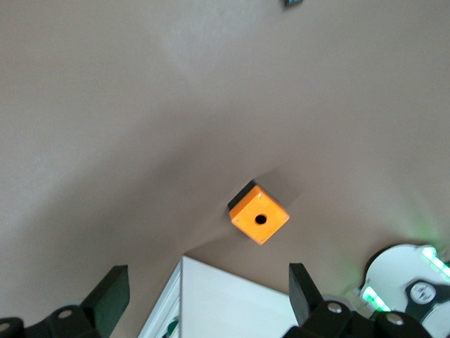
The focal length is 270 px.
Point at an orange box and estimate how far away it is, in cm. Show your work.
Pixel: (255, 213)
Opposite edges: (236, 195), (275, 232)
Size in the image = √((275 - 236)² + (232 - 195)²) = 54 px
Physical size ≈ 9.6 cm
Depth = focal length × physical size / size in the image = 270 × 9.6 / 54 = 48.0 cm
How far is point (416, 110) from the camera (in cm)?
50.5
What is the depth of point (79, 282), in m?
0.542
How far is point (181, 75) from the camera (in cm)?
44.0
